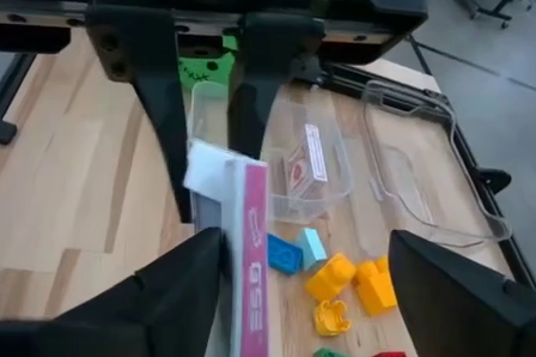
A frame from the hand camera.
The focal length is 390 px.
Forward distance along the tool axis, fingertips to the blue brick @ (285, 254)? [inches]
The axial distance from the jaws to the blue brick @ (285, 254) is 11.7 inches.

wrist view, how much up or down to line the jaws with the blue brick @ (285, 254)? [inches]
In the eye-in-hand camera, the up/down gap between the gripper's aim and the blue brick @ (285, 254) is 7.4 inches down.

